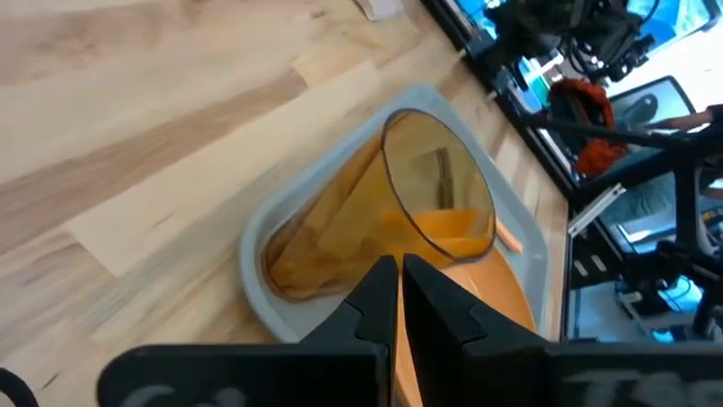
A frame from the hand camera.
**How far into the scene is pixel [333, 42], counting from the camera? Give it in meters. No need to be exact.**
0.46 meters.

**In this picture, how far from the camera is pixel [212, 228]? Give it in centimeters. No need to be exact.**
26 centimeters.

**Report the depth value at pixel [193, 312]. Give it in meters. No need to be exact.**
0.23 meters.

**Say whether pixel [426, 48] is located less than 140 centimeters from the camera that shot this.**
Yep.

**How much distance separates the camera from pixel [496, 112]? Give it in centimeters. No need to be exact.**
75 centimeters.

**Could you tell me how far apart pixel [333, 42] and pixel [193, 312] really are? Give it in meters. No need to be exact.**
0.37 meters.

